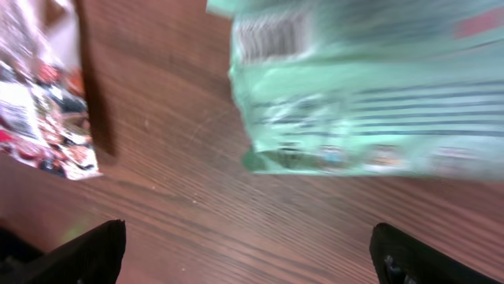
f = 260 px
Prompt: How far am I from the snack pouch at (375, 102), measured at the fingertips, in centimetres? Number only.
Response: 7.3

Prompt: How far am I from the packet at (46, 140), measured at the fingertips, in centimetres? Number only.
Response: 13.7

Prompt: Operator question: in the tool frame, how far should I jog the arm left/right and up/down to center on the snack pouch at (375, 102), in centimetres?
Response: right by 5.2, up by 4.2

